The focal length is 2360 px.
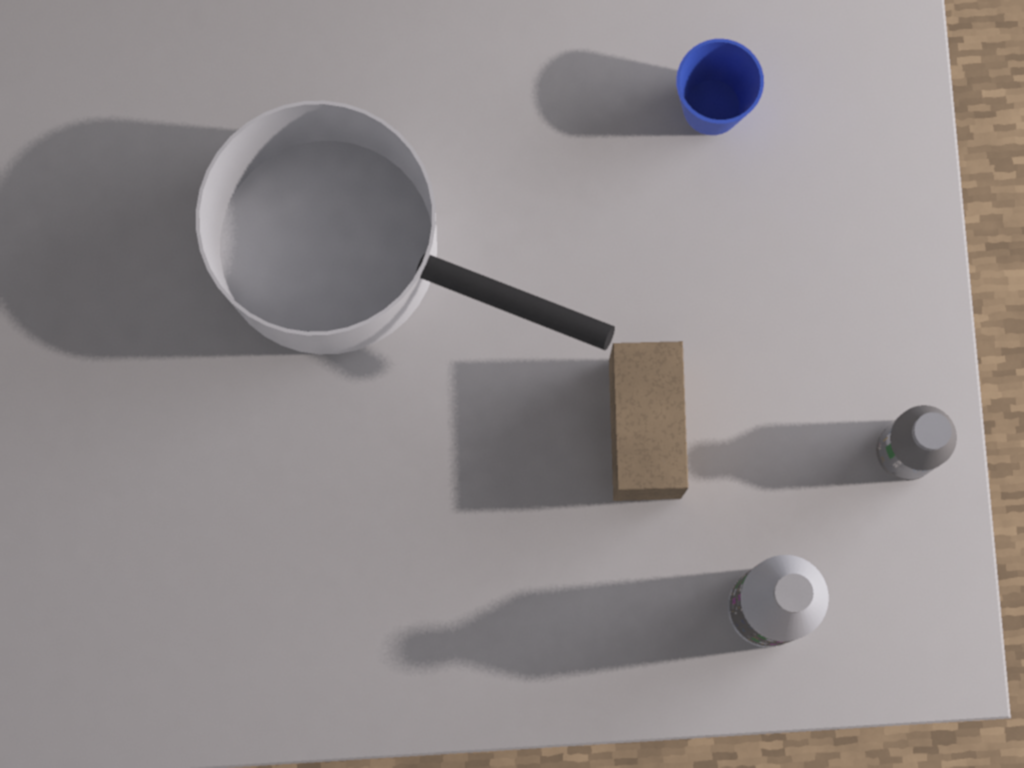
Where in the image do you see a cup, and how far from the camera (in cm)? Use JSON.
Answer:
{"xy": [718, 85], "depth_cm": 209.6}

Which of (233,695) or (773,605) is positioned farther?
(233,695)

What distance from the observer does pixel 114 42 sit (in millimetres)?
2107

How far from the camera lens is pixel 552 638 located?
202.7cm

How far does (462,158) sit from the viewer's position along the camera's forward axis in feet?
6.859

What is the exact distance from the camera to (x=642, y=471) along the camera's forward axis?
195.6 centimetres

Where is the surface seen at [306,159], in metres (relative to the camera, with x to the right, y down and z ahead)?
(-0.182, -0.198, 2.087)

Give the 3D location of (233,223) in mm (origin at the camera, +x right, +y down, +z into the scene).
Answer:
(-245, -141, 2078)

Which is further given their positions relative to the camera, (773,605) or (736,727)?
(736,727)

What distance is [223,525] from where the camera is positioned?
204.3cm

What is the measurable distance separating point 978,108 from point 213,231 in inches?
49.96

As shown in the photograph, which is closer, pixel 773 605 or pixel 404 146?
pixel 773 605

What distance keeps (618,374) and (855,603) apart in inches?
11.49

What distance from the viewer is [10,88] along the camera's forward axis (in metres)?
2.101

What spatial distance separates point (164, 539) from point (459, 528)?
25.5 centimetres

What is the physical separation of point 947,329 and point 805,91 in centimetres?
24.6

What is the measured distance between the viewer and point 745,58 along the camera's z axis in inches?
79.93

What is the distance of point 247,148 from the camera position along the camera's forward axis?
6.641 feet
